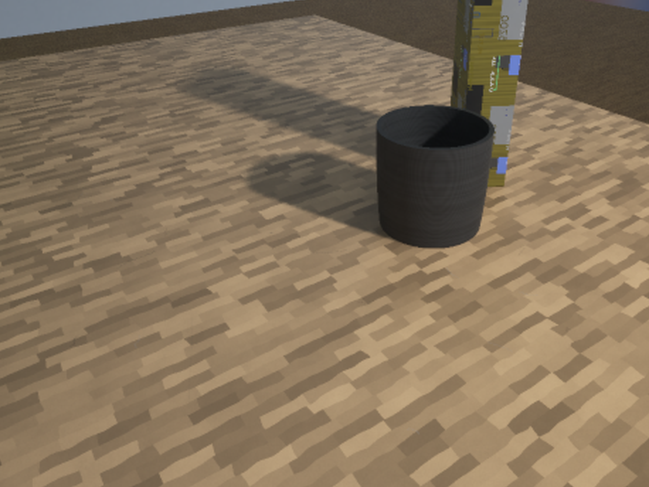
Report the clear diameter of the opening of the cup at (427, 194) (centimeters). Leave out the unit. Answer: 8.1
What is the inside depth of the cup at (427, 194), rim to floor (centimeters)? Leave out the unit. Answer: 8.2
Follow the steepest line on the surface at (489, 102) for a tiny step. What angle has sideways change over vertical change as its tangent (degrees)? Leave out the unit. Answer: 0
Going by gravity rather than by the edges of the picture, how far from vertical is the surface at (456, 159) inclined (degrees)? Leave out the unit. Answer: 0
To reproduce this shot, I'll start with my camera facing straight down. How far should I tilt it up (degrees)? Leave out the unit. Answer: 56
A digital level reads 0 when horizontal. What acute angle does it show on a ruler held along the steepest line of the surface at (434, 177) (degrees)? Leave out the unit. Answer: 90
